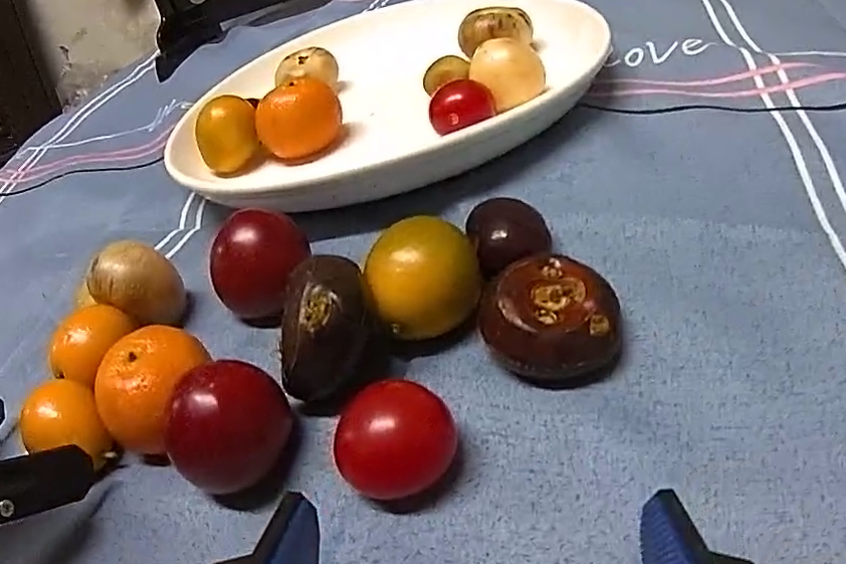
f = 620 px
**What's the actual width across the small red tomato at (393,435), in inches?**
1.2 in

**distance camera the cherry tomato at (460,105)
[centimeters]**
26.3 cm

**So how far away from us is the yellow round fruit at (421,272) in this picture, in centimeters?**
18.2 cm

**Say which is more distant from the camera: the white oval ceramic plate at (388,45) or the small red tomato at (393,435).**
The white oval ceramic plate

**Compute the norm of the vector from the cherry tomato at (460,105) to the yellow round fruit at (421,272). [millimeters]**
119 mm

